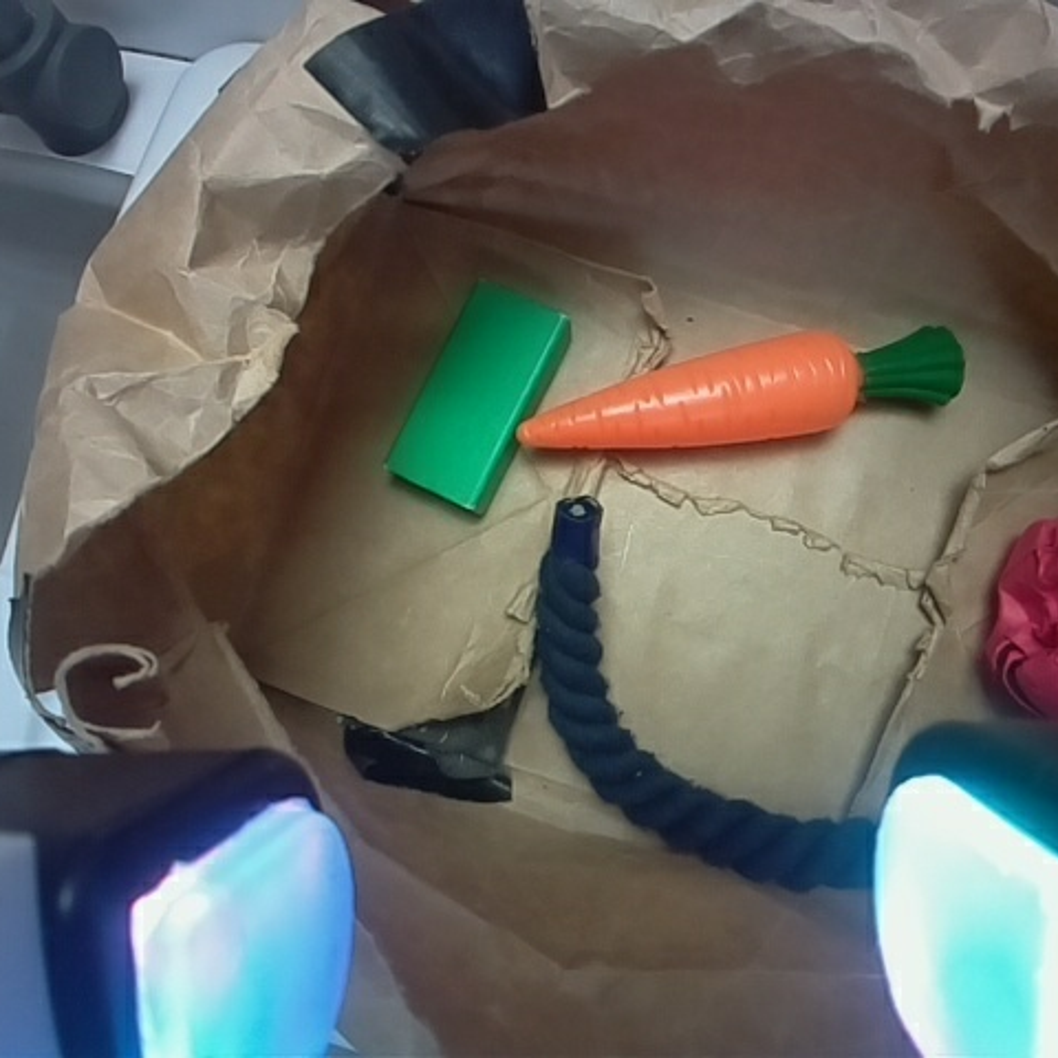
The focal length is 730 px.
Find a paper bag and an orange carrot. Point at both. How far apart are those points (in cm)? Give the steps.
Paper bag: pixel (201, 331), depth ≈ 12.0 cm
Orange carrot: pixel (721, 393), depth ≈ 19.6 cm
Difference in the image plane ≈ 10.2 cm
Depth difference = 19.6 − 12.0 = 7.6 cm
Distance = √(difference in the image plane² + depth difference²) = √(10.2² + 7.6²) = 12.7 cm
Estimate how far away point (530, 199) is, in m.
0.22
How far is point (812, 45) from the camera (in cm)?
13.5
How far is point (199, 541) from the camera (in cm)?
19.6
